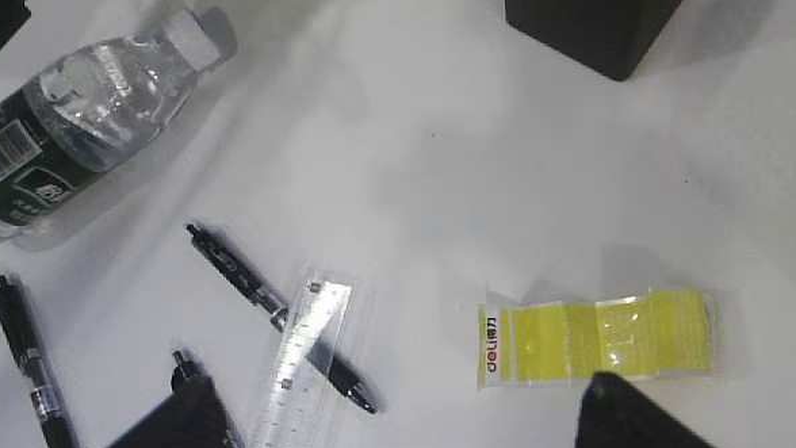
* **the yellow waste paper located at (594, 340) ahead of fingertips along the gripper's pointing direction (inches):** 7
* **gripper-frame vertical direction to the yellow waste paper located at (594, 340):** down
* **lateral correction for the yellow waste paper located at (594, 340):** right
